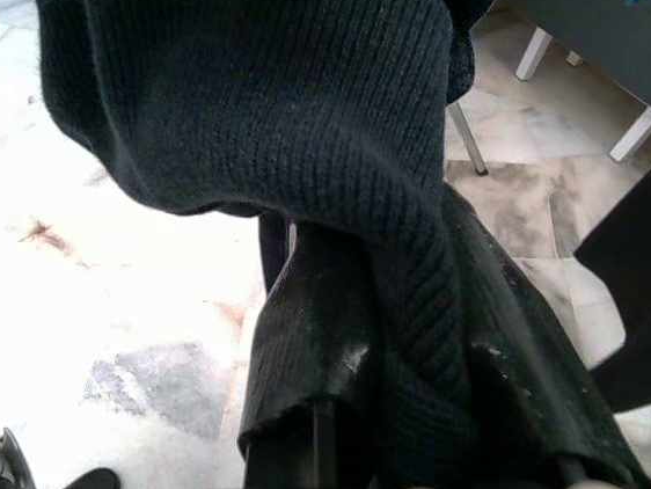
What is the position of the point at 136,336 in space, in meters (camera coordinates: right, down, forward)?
(-0.341, 0.166, 0.838)

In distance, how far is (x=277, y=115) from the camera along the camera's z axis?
0.196 ft

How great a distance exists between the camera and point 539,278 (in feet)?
3.229

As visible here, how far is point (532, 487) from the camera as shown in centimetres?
6.2

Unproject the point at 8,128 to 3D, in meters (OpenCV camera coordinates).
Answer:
(-0.767, -0.282, 1.105)

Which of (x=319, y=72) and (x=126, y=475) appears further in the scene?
(x=126, y=475)

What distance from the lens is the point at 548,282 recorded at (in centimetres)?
98.0

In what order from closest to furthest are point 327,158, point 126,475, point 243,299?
point 327,158, point 126,475, point 243,299

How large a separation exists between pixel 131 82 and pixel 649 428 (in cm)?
103.4

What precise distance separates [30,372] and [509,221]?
1004 mm

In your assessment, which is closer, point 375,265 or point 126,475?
point 375,265

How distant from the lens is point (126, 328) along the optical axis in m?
0.846

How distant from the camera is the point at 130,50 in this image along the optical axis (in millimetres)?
63

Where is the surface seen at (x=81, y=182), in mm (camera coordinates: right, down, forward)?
(-544, -138, 1025)

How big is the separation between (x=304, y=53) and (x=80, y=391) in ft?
2.848

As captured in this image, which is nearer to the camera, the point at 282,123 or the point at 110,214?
the point at 282,123

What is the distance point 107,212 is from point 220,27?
40.50 inches

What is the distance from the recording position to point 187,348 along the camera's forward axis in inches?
32.85

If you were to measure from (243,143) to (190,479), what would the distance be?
0.775 metres

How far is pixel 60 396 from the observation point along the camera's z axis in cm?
77.0

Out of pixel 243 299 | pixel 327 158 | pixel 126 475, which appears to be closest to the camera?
pixel 327 158

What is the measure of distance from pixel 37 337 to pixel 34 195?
34.6cm

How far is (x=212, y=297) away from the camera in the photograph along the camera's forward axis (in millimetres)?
895
